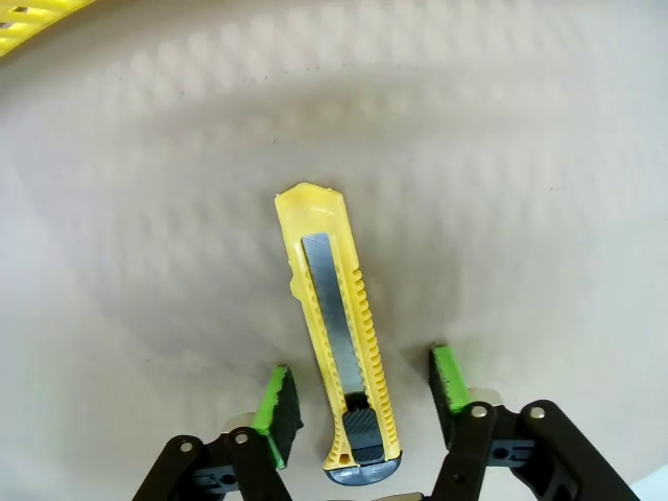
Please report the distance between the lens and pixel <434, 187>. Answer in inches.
4.9 in.
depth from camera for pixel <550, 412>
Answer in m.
0.089 m.
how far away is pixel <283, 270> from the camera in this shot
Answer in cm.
13.5 cm.
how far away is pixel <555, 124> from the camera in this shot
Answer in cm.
11.7 cm.
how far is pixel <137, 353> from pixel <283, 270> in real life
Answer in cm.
8.0 cm.
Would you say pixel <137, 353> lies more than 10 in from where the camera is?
Nope.
